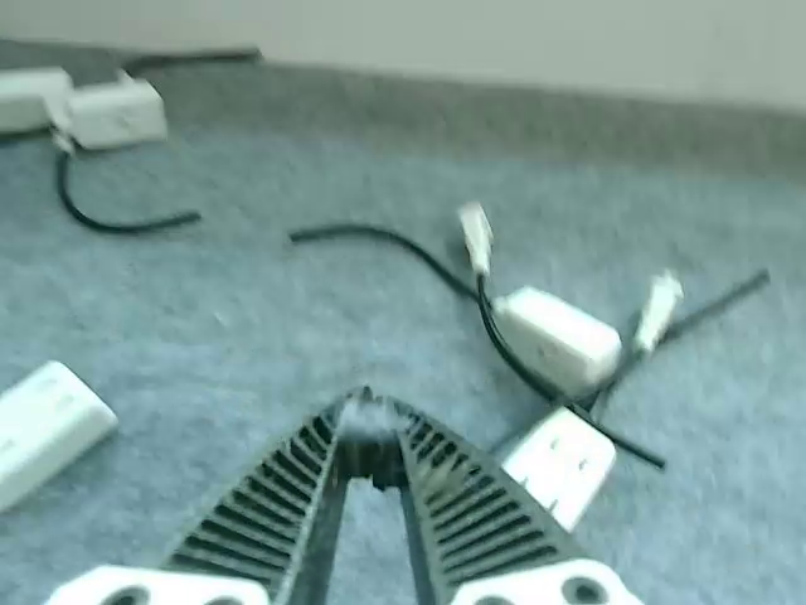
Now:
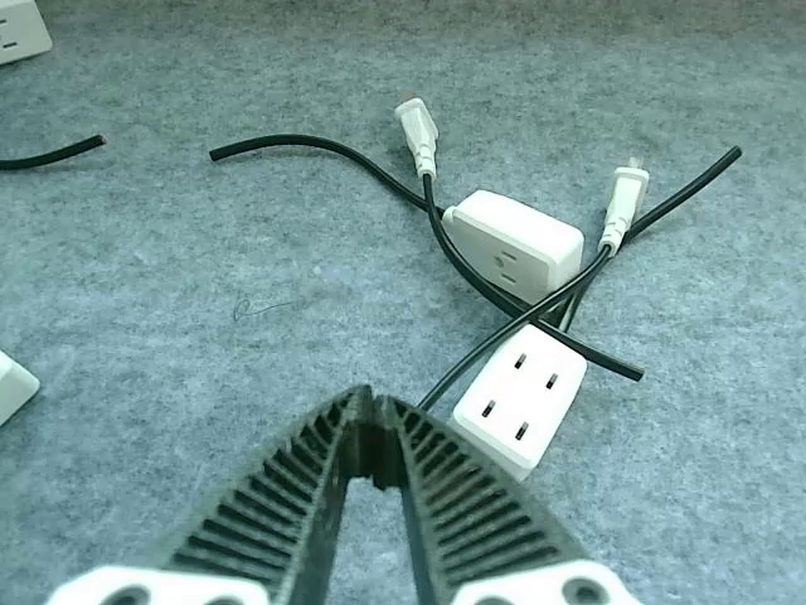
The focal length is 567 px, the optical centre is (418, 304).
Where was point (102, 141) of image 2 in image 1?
[197, 216]
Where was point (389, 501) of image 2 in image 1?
hidden
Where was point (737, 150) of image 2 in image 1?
[764, 272]
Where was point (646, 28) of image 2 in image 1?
[687, 159]
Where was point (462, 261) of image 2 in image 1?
[507, 348]
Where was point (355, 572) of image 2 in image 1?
out of view
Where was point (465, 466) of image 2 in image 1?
on the gripper
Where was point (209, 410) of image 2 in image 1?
hidden
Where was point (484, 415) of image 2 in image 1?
hidden
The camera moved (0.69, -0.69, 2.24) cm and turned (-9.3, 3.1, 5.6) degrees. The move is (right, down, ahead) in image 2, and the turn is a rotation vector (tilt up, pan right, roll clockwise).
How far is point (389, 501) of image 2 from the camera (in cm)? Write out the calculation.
Same point in image 1: hidden, so can't triangulate
Depth by eye ≈ 17.7 cm
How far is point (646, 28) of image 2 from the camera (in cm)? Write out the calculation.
Same point in image 1: (687, 159)
Lens distortion: small
With the camera's turn undone = (687, 159) rotated by (9.3, -3.1, -5.6) degrees = (645, 35)
Parallax in y = 35 − 28 = 7 px, too small to triangulate
Depth by eye ≈ 34.0 cm
